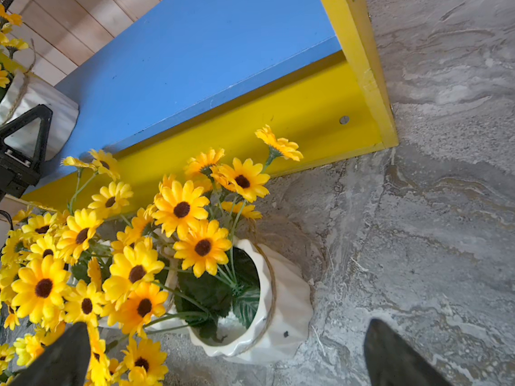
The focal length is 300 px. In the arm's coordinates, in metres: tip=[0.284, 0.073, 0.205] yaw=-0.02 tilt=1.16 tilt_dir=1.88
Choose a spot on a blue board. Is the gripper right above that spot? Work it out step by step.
Blue board: at (242, 25)
Going straight down, the gripper lands at: (387, 364)
Offset right in the picture ~ -0.023 m
Offset up in the picture ~ 0.231 m
Picture right, in the arm's axes = (cos(yaw), sin(yaw)) = (cos(-0.02), sin(-0.02)) = (1.000, -0.020)
Picture up, in the arm's axes = (-sin(yaw), cos(yaw)) = (0.020, 1.000)
Move = offset right * picture right + offset up * picture up = -0.023 * (1.000, -0.020) + 0.231 * (0.020, 1.000) = (-0.018, 0.231) m
New position = tip + move = (0.284, 0.073) + (-0.018, 0.231) = (0.266, 0.304) m
Length of the move = sqrt((-0.018)**2 + 0.231**2) = 0.232 m
Lined up (within 0.02 m)? 0.232 >= 0.02, so no
